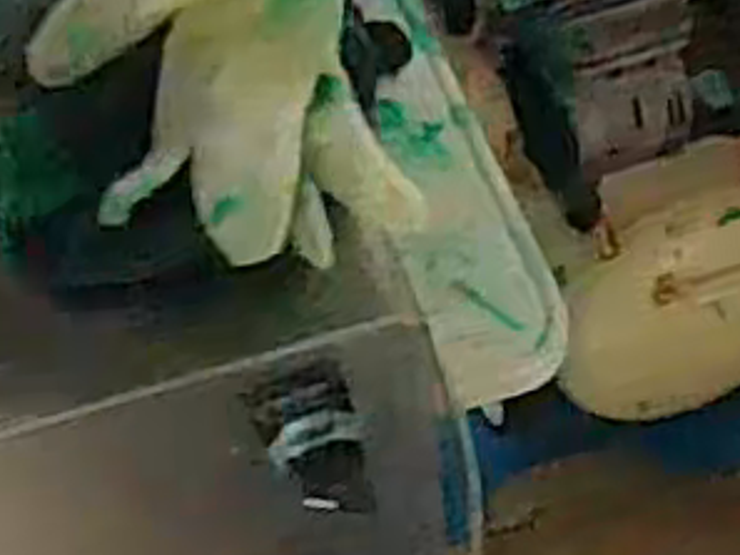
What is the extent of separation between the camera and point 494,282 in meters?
0.60

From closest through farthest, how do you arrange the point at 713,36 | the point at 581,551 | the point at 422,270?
the point at 422,270 → the point at 713,36 → the point at 581,551

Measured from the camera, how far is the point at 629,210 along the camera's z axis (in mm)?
1184

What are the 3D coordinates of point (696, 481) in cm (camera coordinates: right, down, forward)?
(29.2, 18.3, 127.9)

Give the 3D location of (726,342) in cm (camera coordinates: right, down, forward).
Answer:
(30.6, 5.6, 123.2)

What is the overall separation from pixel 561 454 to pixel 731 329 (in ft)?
0.60

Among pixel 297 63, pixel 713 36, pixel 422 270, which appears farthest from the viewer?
pixel 713 36

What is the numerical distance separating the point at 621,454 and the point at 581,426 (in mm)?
45

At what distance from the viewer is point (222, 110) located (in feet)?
1.27

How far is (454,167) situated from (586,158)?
0.47 metres

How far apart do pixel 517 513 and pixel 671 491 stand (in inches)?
5.75

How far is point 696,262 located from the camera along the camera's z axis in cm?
119.6

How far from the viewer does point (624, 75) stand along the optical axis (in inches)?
41.91

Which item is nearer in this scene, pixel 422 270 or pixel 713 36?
pixel 422 270

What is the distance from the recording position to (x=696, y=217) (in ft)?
3.88

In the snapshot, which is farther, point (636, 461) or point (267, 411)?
point (636, 461)

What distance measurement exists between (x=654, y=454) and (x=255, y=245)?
963 millimetres

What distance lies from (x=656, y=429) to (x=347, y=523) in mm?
442

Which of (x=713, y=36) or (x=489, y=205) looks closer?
(x=489, y=205)

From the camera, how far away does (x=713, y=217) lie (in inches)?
46.41

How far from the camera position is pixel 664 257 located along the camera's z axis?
1.20 m

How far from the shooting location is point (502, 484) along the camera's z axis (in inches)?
49.12

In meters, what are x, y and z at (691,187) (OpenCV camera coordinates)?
(0.261, -0.073, 1.165)
